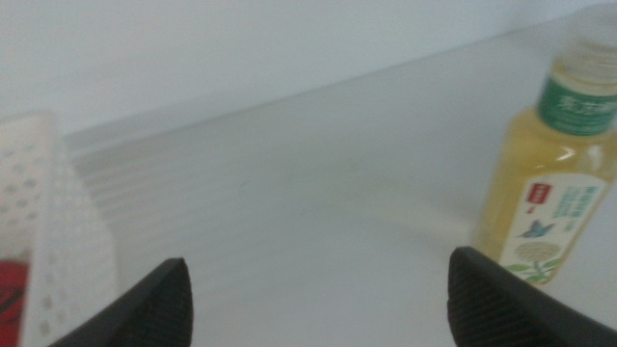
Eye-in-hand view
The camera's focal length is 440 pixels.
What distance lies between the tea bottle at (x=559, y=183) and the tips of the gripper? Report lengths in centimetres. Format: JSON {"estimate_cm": 20.2}
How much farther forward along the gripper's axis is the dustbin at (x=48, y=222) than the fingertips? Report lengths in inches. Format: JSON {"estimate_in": 5.8}
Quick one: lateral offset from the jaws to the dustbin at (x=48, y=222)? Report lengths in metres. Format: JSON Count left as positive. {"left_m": 0.167}
